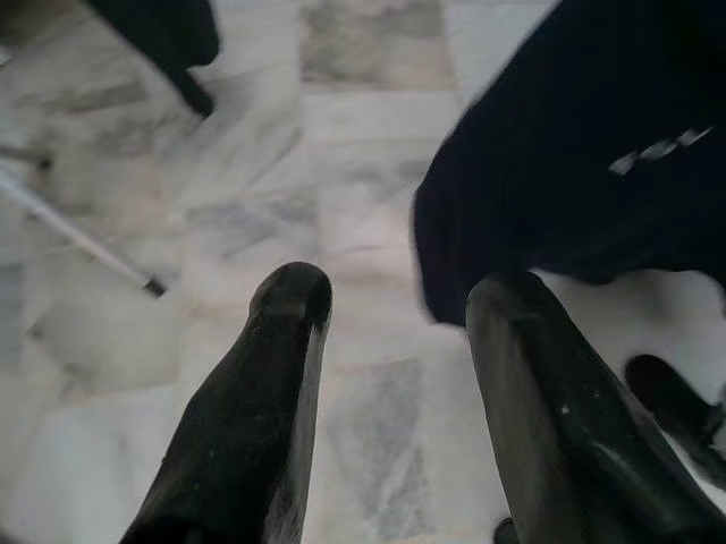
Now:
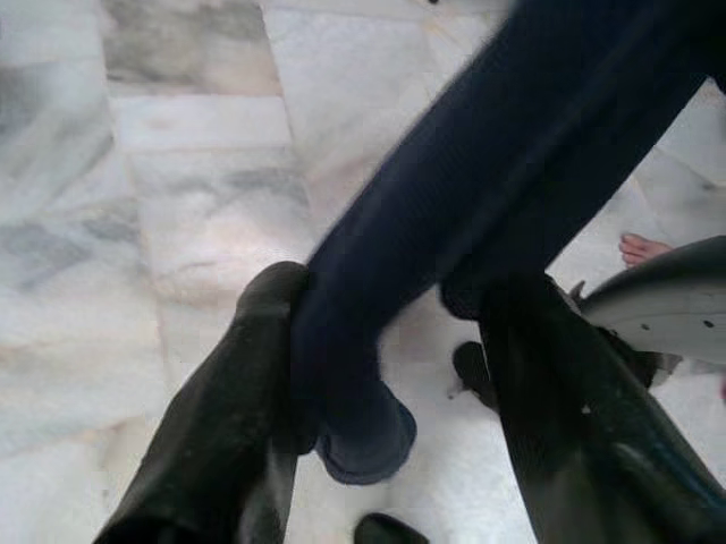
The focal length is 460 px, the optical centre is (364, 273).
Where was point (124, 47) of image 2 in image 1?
[317, 51]
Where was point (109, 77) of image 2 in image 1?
[302, 79]
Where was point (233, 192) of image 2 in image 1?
[401, 182]
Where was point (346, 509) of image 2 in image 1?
[486, 506]
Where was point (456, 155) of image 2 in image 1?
moved
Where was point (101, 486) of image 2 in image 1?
hidden
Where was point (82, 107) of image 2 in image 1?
[278, 105]
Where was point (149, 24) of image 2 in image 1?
[338, 29]
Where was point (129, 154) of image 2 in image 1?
[313, 146]
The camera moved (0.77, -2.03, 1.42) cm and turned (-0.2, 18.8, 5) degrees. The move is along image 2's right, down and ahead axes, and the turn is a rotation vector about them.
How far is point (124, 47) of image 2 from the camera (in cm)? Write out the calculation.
Same point in image 1: (317, 51)
Lens distortion: small
Without the rotation = (317, 51) rotated by (0.2, -18.8, -5) degrees = (131, 39)
Disparity in y = 39 − 47 = -8 px, too small to triangulate
Depth by eye ≈ 86.5 cm
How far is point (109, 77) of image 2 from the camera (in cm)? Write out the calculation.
Same point in image 1: (302, 79)
Lens distortion: small
Without the rotation = (302, 79) rotated by (0.2, -18.8, -5) degrees = (115, 69)
Disparity in y = 69 − 77 = -8 px, too small to triangulate
Depth by eye ≈ 84.1 cm
